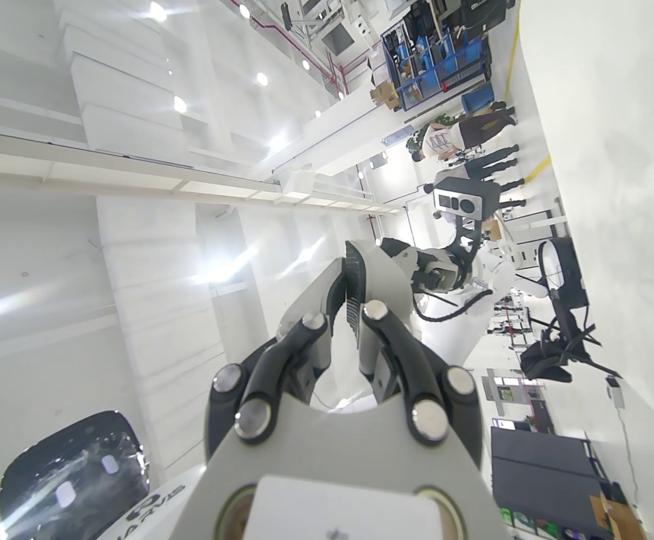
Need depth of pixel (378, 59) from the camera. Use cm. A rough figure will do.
427 centimetres.
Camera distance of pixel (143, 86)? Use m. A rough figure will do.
3.66 metres.
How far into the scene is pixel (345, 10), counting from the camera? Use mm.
3096 millimetres.
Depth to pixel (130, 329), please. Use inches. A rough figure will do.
156 inches.
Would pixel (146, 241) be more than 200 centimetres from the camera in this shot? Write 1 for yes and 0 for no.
1
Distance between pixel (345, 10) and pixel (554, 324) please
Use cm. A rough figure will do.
477 centimetres.
